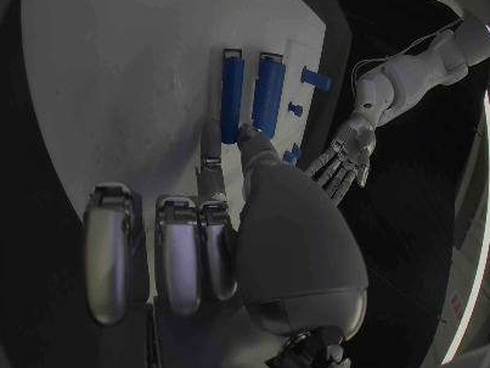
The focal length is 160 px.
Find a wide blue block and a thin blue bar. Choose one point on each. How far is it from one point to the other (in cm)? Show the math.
Wide blue block: pixel (269, 89), depth ≈ 13.6 cm
Thin blue bar: pixel (231, 94), depth ≈ 11.7 cm
Gap in the image plane ≈ 3.5 cm
Depth gap = 13.6 - 11.7 = 1.9 cm
Total distance = √(gap in the image plane² + depth gap²) = √(3.5² + 1.9²) = 4.0 cm
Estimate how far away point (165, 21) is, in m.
0.08
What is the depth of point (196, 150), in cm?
13.8
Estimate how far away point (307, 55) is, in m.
0.22
